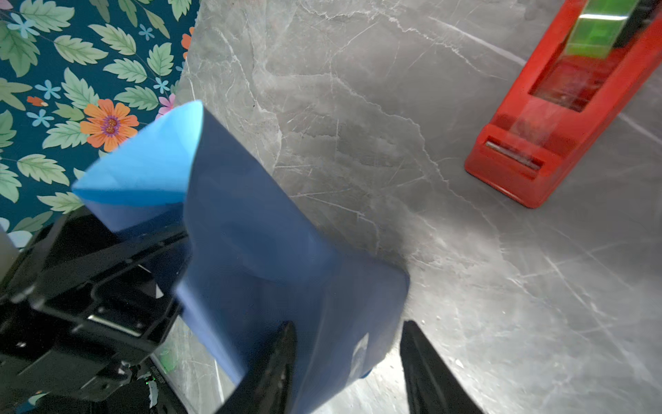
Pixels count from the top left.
Tell me how far into the scene pixel column 564, row 78 sits, measured from the camera. Answer in cm. Leave out the unit.
Answer: 13.9
does pixel column 405, row 67 sit further than 40 centimetres away from the lens
Answer: No
Compute the norm of the vector from pixel column 405, row 67 to pixel column 86, row 275. Answer in cm. Leave out the unit.
Answer: 29.2
the camera and pixel column 495, row 327 more than 8 centimetres apart?
Answer: Yes
How far into the scene is pixel column 572, row 313, counting from the camera (cm)? Leave out the unit.
Answer: 16.1
Report the depth value at pixel column 86, row 275. Answer in cm. Leave out the unit.
Answer: 11.5
